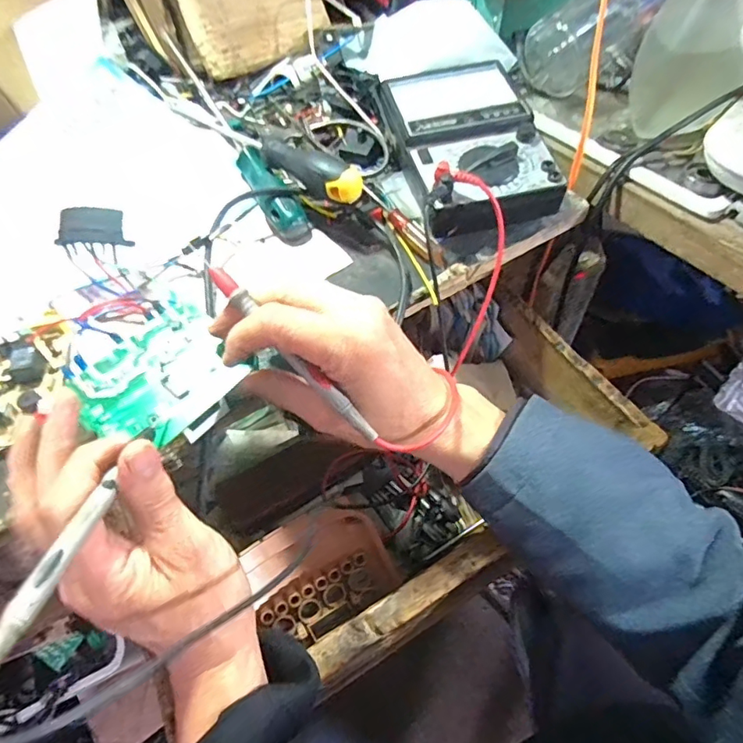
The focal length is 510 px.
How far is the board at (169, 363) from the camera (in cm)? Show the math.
Endpoints: (86, 428), (248, 365)
Actual span ≈ 10.5 cm
Apparent span = √((248 - 86)² + (428 - 365)²) = 174 px
Depth = focal length · actual span / apparent span = 510 · 10.5 / 174 = 30.8 cm
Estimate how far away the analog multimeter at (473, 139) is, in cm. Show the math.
Endpoints: (437, 70), (492, 229)
Actual span ≈ 14.1 cm
Apparent span = √((492 - 437)² + (229 - 70)²) = 168 px
Depth = focal length · actual span / apparent span = 510 · 14.1 / 168 = 42.8 cm
